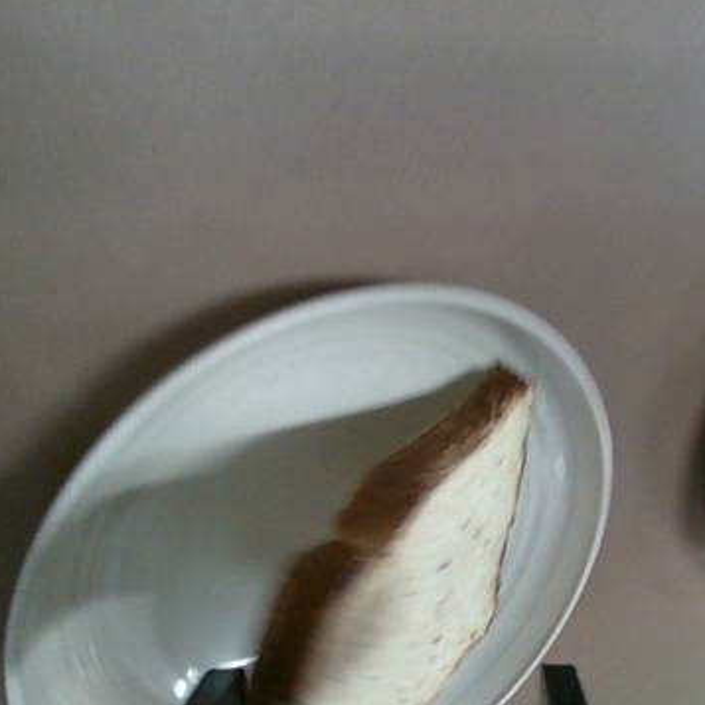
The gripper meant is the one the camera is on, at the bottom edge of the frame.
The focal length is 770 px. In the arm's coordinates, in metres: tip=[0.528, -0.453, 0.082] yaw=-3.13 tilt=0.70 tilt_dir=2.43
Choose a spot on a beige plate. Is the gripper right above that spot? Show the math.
Beige plate: pixel (182, 524)
Spot straight below the gripper: (379, 681)
Error right in the image ≈ -0.022 m
Error up in the image ≈ 0.003 m
Image right, in the arm's axes = (cos(yaw), sin(yaw)) = (cos(-3.13), sin(-3.13)) = (-1.000, -0.012)
Image up, in the arm's axes = (-sin(yaw), cos(yaw)) = (0.012, -1.000)
Move = error right × image right + error up × image up = -0.022 × (-1.000, -0.012) + 0.003 × (0.012, -1.000) = (0.022, -0.003) m
Target = tip + move = (0.528, -0.453) + (0.022, -0.003) = (0.550, -0.456) m
Length of the move = √(0.022² + (-0.003)²) = 0.022 m
Lined up (within 0.02 m)? 0.022 ≥ 0.02, so no
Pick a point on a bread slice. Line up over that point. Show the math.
Bread slice: pixel (407, 605)
Spot straight below the gripper: (379, 681)
Error right in the image ≈ 0.010 m
Error up in the image ≈ 0.014 m
Image right, in the arm's axes = (cos(yaw), sin(yaw)) = (cos(-3.13), sin(-3.13)) = (-1.000, -0.012)
Image up, in the arm's axes = (-sin(yaw), cos(yaw)) = (0.012, -1.000)
Move = error right × image right + error up × image up = 0.010 × (-1.000, -0.012) + 0.014 × (0.012, -1.000) = (-0.010, -0.014) m
Target = tip + move = (0.528, -0.453) + (-0.010, -0.014) = (0.518, -0.467) m
Length of the move = √((-0.010)² + (-0.014)²) = 0.017 m
Already lined up (within 0.02 m)? 0.017 < 0.02, so yes
